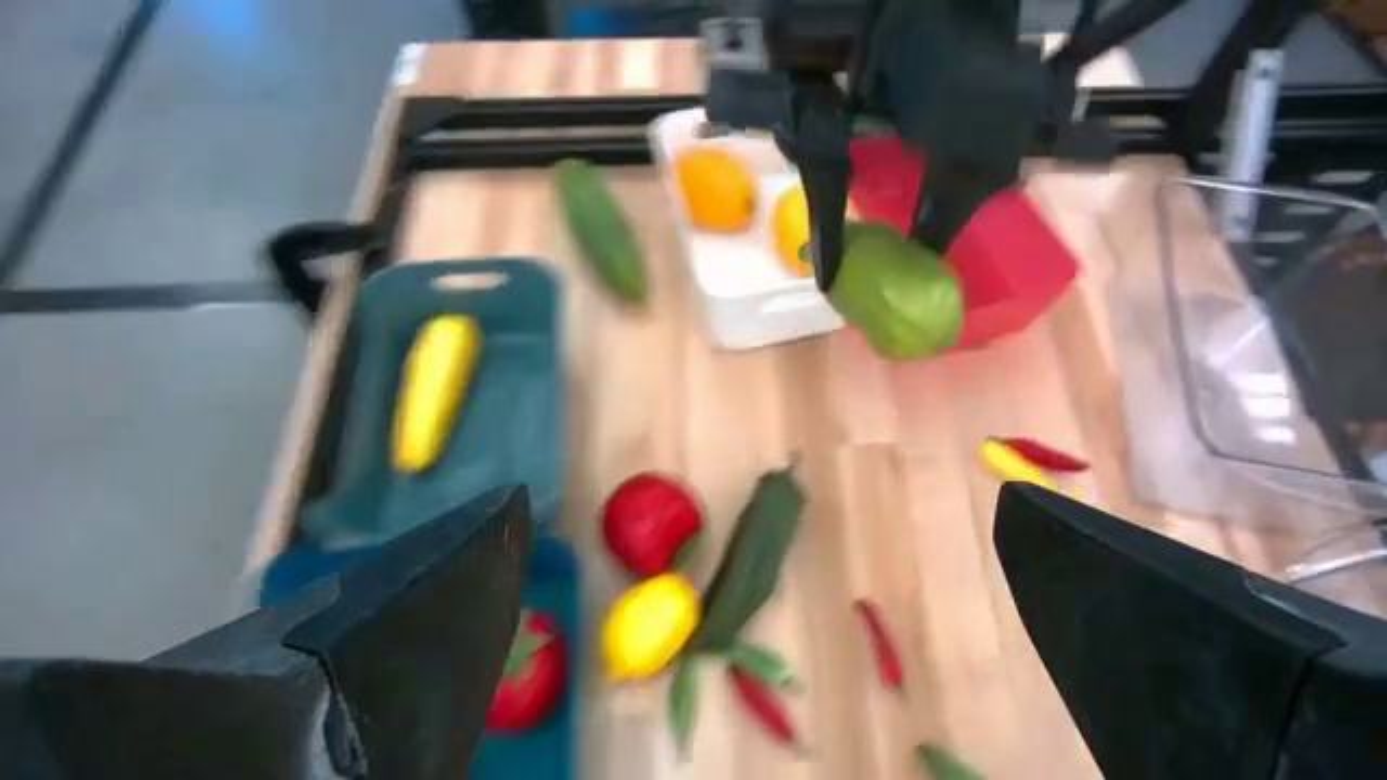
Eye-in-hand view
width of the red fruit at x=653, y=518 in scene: 58 mm
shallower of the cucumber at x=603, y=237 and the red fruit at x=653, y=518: the red fruit
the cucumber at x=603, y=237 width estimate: 45 mm
